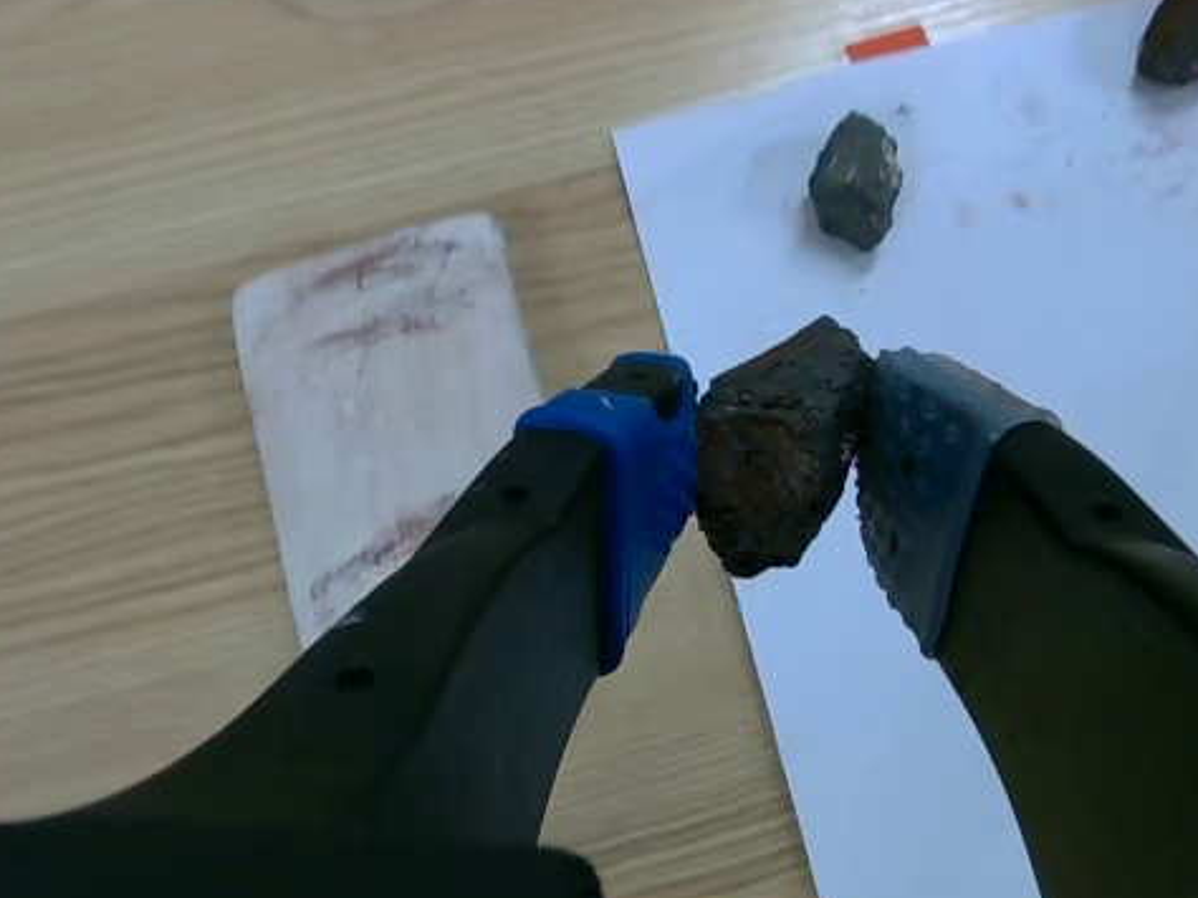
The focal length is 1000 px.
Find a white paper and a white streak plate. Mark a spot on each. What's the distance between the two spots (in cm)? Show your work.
White paper: at (1163, 345), depth ≈ 22.3 cm
White streak plate: at (385, 408), depth ≈ 21.2 cm
Offset across the image ≈ 17.3 cm
Depth offset = 22.3 - 21.2 = 1.1 cm
Distance = √(offset across the image² + depth offset²) = √(17.3² + 1.1²) = 17.3 cm
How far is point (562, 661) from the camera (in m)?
0.11
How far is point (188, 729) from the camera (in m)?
0.21
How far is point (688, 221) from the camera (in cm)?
23.0
